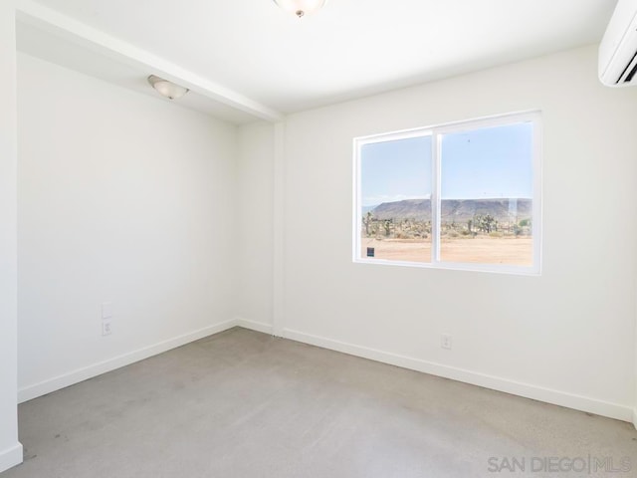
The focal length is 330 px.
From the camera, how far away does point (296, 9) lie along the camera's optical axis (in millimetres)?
1811

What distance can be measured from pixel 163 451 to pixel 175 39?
2.58m

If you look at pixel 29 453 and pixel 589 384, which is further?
pixel 589 384

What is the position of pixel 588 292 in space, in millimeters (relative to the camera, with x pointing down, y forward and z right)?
(367, 2252, 1860)

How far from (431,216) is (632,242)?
1338 mm

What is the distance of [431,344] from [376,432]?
1064 millimetres

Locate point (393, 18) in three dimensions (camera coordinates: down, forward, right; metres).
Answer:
(-1.32, 1.96, 0.45)

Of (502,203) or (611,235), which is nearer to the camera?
(611,235)

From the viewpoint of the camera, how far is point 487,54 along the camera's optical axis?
2352 millimetres

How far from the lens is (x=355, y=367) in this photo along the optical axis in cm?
299

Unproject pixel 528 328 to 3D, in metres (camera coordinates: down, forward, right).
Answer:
(0.67, 2.45, 1.57)

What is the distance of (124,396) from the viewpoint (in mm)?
2465

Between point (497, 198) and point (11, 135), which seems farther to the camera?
point (497, 198)

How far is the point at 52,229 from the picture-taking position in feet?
8.39

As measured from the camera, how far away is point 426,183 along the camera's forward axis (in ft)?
9.82

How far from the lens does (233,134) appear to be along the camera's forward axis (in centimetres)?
413

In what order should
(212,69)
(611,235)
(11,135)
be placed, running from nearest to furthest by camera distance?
(11,135), (611,235), (212,69)

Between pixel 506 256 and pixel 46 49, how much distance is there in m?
3.76

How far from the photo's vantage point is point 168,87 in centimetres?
280

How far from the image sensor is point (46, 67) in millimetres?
2488

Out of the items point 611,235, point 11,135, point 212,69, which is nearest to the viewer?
point 11,135

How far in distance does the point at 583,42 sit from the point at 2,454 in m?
4.22

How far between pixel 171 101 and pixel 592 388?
4311 millimetres
